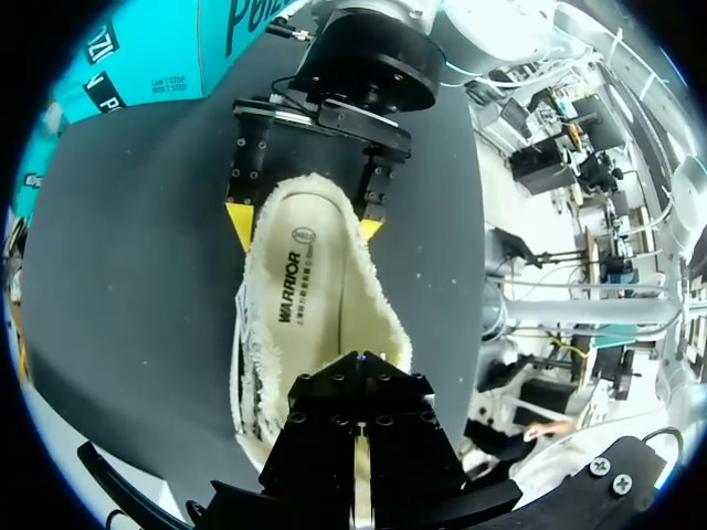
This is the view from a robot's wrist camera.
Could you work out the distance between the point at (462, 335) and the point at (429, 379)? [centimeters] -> A straight line from the point at (462, 335) to the point at (429, 379) would be 7.0 cm long.
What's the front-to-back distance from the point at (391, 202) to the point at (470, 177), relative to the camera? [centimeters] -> The distance from the camera to the point at (470, 177) minus the distance to the point at (391, 202) comes out to 6.8 cm.
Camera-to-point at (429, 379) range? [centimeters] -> The distance from the camera to the point at (429, 379) is 23.8 cm.
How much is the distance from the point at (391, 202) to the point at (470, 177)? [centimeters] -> The point at (391, 202) and the point at (470, 177) sit about 16.4 cm from each other.
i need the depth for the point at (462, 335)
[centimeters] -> The camera sees the point at (462, 335) at a depth of 26.4 cm.
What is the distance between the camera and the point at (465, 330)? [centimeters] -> The picture puts the point at (465, 330) at a depth of 26.8 cm.
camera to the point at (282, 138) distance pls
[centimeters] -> The estimated depth of the point at (282, 138) from the camera is 19.0 cm.
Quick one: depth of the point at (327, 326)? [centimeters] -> The point at (327, 326) sits 16.8 cm from the camera.
